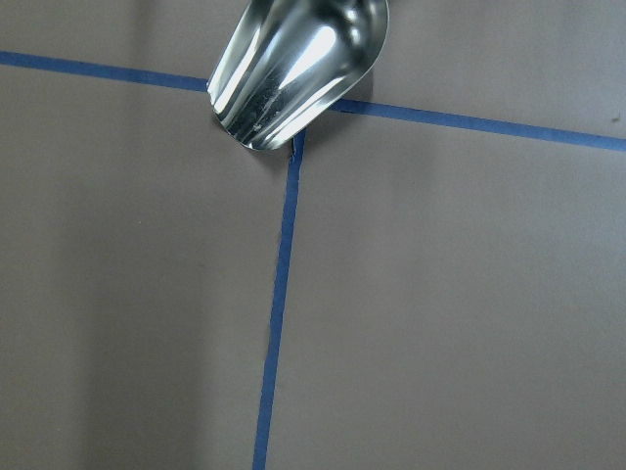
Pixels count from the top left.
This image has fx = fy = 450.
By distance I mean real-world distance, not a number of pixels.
distance between the spot at (327, 440) and the spot at (293, 200)	19.3 centimetres
the spot at (205, 92) ↔ the spot at (159, 156) distance	6.1 centimetres
the spot at (591, 370) distance from viewpoint	37.7 centimetres
camera range to the spot at (540, 443)	37.4 centimetres
the spot at (230, 226) camera range	35.3 centimetres
